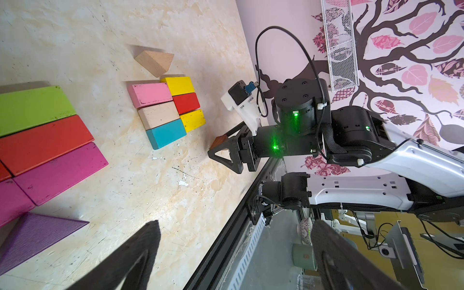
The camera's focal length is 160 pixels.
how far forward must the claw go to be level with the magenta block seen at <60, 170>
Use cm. 6.2
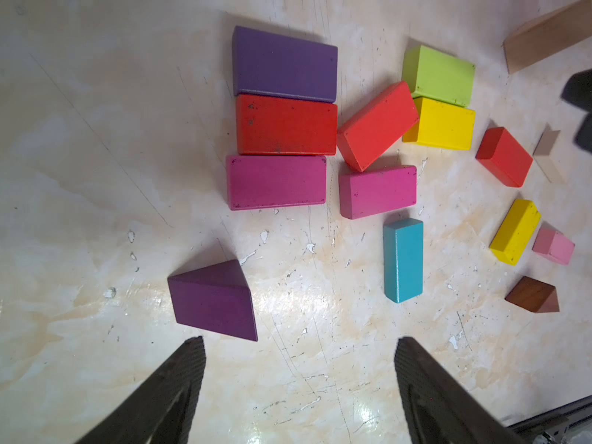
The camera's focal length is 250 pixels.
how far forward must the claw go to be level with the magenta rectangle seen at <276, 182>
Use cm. 7.7
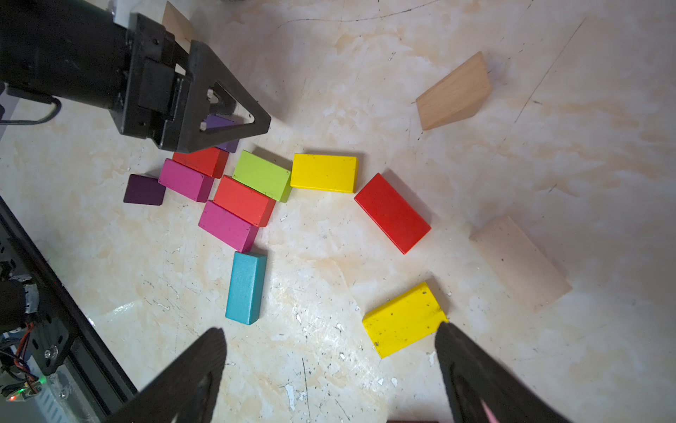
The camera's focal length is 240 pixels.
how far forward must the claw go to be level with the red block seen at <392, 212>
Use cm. 11.2
